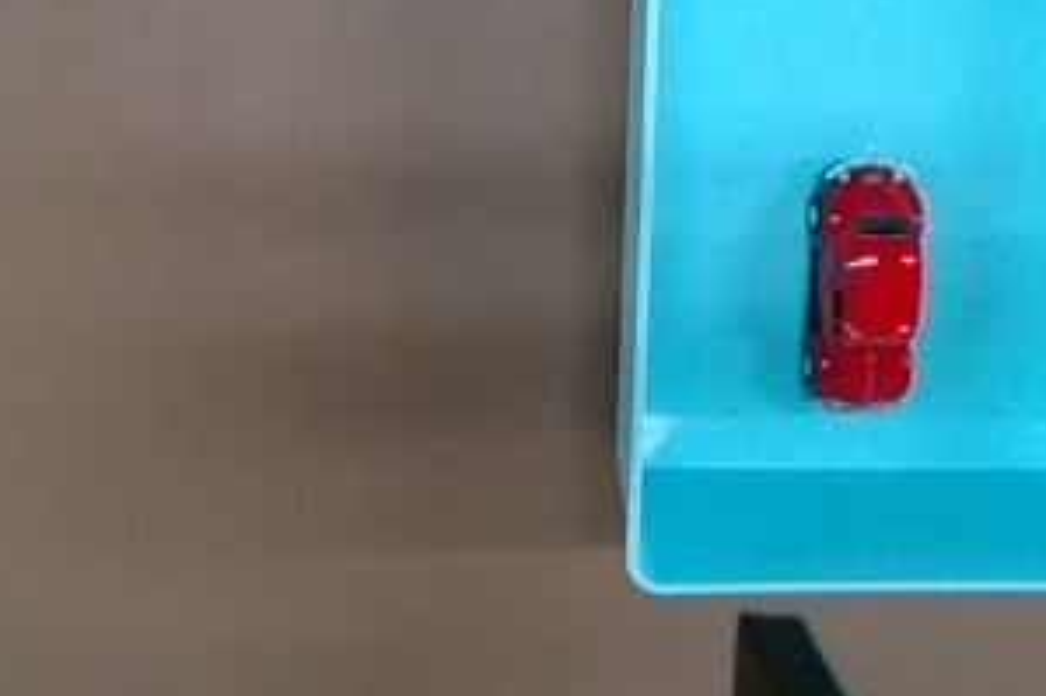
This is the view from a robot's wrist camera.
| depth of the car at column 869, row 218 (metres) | 0.572 |
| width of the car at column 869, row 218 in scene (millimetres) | 46 |
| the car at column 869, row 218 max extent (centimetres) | 10.6 |
